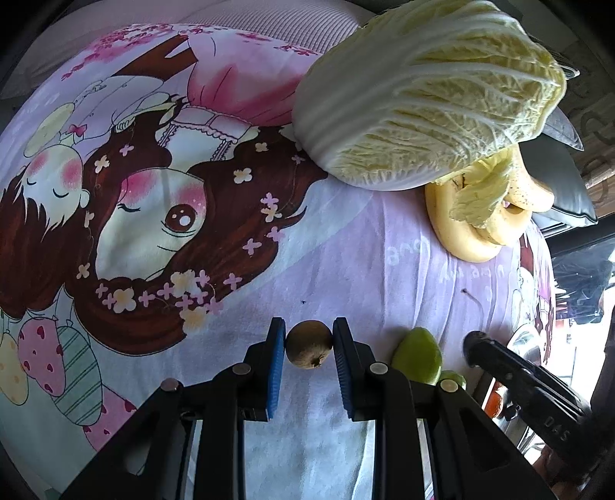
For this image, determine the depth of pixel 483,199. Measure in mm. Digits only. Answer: 105
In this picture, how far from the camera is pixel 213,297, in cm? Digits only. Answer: 12.9
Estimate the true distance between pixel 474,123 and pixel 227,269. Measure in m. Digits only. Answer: 0.151
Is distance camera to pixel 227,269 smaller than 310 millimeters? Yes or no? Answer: Yes.
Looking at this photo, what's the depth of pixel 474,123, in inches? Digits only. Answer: 2.7
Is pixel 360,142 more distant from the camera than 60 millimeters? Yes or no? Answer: Yes.
